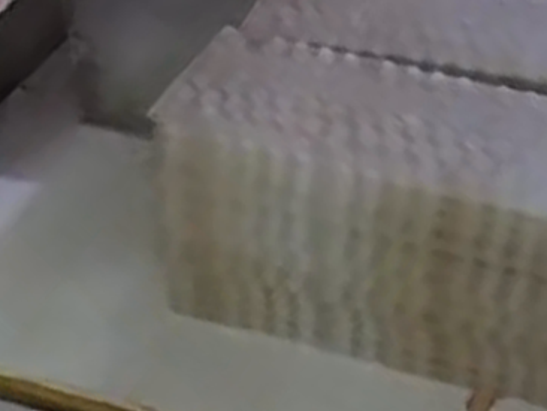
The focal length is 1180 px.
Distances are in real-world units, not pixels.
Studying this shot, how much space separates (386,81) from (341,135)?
72 mm

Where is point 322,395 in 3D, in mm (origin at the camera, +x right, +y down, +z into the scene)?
(34, 130, 819)

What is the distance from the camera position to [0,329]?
0.878 m

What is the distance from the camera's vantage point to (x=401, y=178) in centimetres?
74.2

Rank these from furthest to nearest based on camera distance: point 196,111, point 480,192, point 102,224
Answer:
point 102,224 > point 196,111 > point 480,192

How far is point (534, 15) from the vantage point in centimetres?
91.6

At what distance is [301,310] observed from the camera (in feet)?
2.768

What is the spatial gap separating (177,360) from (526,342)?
24.0 centimetres

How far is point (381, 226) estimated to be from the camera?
76.5 cm

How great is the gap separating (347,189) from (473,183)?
81 mm

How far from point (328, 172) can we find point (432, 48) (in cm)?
17.0

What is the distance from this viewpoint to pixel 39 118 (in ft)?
3.900

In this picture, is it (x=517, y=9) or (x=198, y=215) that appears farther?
(x=517, y=9)

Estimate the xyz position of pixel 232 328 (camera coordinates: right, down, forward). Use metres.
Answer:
(-0.030, 0.089, 0.874)

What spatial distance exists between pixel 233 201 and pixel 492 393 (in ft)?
0.733

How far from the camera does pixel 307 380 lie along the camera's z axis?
2.726 feet

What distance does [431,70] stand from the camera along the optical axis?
33.51 inches

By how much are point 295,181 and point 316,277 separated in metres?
0.077

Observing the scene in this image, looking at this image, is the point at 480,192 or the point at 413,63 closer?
the point at 480,192

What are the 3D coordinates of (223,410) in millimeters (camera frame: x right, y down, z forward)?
(-34, 139, 817)

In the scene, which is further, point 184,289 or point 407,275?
point 184,289

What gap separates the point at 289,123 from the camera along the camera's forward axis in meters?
0.797

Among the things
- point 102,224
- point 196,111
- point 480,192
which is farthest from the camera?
point 102,224
